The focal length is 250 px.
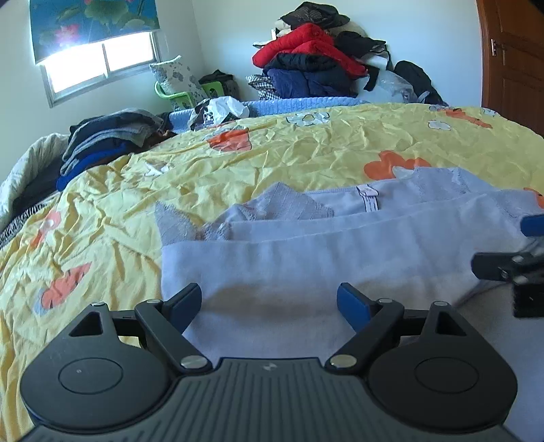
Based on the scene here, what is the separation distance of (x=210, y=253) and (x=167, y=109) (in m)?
2.284

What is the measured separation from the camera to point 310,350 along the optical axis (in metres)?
0.131

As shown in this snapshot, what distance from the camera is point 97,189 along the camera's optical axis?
1.264 ft

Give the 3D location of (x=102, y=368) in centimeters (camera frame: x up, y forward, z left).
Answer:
(-3.8, 4.9, 4.4)

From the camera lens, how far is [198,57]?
2.178 metres

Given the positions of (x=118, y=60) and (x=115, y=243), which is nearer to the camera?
(x=115, y=243)

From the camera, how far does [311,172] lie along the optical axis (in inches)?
12.16

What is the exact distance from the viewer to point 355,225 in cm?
21.5

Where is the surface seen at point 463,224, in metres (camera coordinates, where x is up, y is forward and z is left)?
(0.001, 0.186, -0.181)

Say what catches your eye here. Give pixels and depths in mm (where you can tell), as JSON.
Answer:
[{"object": "wooden door", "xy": [510, 61]}, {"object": "pale lilac garment", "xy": [323, 245], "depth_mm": 199}, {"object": "crumpled white bag", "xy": [221, 111], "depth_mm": 672}, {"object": "yellow flowered bedspread", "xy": [136, 190], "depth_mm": 339}]

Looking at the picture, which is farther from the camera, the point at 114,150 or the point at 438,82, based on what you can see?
the point at 438,82

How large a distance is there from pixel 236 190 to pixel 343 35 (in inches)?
61.90

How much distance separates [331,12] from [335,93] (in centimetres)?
59.5

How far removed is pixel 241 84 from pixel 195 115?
1873mm

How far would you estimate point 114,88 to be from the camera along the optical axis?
1.560 m

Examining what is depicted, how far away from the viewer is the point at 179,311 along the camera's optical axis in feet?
0.359

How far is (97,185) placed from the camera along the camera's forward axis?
397 millimetres

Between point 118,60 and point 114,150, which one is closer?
point 114,150
